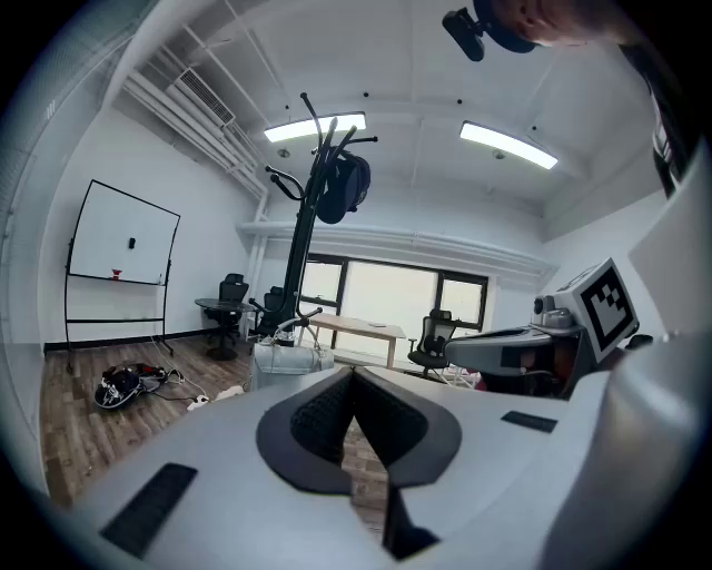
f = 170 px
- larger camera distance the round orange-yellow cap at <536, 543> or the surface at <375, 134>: round orange-yellow cap not found
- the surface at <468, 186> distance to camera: 245 cm
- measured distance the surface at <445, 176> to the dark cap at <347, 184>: 306 cm
